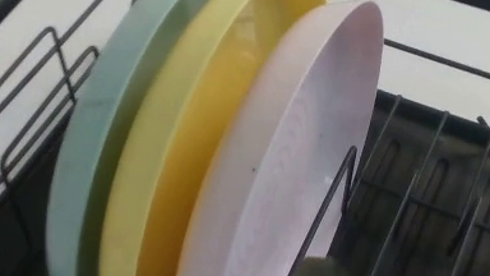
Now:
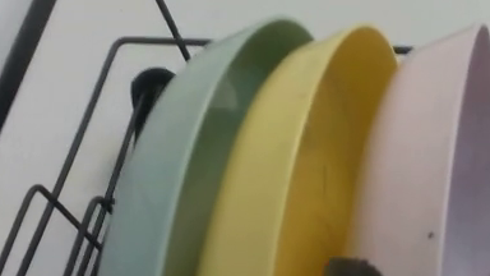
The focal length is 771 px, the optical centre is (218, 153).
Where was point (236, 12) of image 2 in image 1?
out of view
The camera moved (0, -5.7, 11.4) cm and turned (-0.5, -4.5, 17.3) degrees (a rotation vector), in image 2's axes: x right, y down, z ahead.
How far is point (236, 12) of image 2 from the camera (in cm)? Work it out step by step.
In image 1: out of view, so can't triangulate
Depth ≈ 46.8 cm
